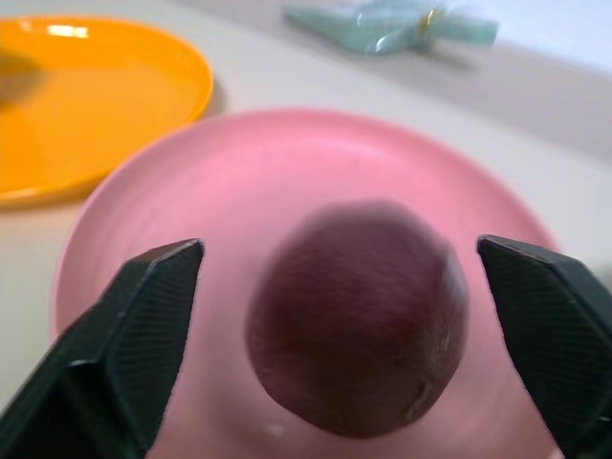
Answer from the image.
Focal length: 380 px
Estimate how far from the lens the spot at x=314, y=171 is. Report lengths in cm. 21.0 cm.
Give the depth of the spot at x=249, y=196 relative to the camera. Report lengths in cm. 19.2 cm.
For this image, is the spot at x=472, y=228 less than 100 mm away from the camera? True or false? False.
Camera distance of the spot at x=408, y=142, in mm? 214 mm.
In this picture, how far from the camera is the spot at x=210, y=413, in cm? 9.8 cm.
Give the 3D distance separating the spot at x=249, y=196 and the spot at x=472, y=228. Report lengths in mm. 111 mm.
